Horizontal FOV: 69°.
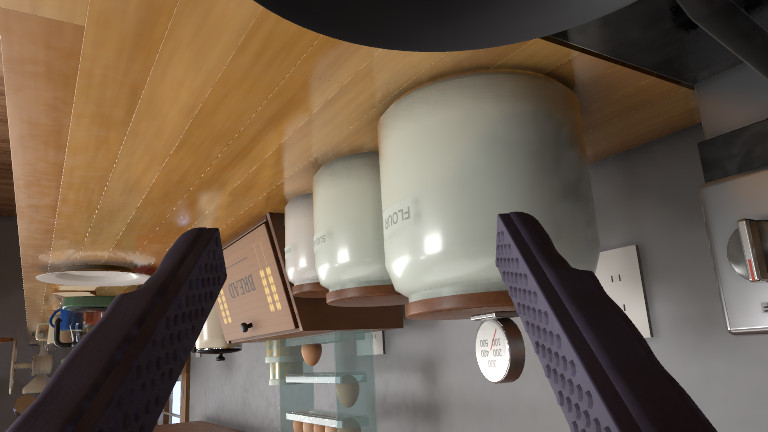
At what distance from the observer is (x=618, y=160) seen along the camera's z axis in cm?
78.2

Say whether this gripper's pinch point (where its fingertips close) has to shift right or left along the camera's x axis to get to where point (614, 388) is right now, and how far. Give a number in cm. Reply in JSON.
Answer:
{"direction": "right", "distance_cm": 4.5}

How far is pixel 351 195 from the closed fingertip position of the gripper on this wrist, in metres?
0.535

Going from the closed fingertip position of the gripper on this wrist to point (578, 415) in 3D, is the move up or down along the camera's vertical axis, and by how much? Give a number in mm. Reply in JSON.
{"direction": "down", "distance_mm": 27}

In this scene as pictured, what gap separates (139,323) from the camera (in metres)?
0.116

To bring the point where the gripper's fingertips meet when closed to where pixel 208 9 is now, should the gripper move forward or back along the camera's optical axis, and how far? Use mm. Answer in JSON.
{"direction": "forward", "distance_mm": 245}

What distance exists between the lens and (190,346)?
13.5 cm

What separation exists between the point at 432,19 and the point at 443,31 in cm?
1.1

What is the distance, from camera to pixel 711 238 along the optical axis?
1.713 ft

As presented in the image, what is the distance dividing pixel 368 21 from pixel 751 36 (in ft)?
0.806

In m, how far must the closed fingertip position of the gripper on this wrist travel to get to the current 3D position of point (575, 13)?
0.276

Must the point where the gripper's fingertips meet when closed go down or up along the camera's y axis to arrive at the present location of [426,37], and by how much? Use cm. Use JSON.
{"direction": "up", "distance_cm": 13.2}

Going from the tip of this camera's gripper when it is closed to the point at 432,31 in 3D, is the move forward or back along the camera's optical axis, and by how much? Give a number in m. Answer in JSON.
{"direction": "forward", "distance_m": 0.219}

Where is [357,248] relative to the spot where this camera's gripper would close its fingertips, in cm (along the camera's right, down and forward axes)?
(-2.5, 3.1, 51.5)

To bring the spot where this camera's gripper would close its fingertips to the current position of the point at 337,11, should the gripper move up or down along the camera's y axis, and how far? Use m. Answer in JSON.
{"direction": "up", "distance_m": 0.141}

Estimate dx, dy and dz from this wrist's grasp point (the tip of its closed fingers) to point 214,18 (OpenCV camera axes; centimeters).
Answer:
(-12.1, -15.8, 25.6)

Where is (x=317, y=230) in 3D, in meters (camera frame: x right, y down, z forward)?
(-0.087, 0.019, 0.735)

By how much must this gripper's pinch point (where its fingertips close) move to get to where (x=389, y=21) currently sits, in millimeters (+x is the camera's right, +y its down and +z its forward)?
(11, -141, 213)

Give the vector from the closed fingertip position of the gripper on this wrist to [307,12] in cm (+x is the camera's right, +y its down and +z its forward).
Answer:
(-4.1, -13.6, 18.3)
